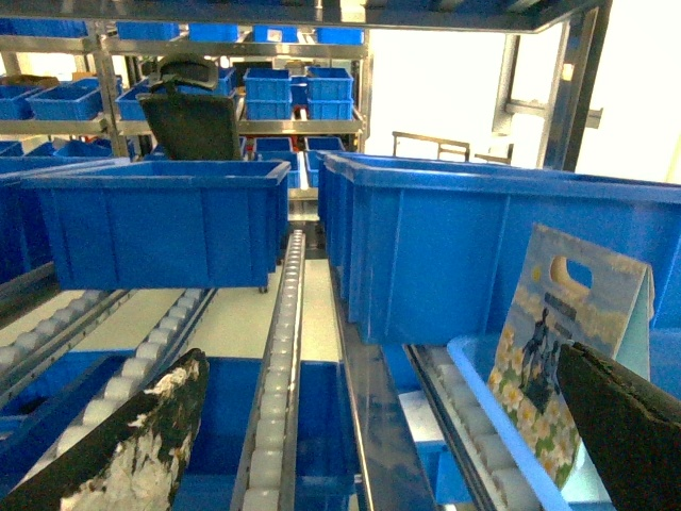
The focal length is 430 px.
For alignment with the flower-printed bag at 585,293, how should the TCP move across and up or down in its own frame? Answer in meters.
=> Right 0.144 meters, down 0.085 meters
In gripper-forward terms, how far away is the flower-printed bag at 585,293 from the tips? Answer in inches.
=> ~6.0 inches
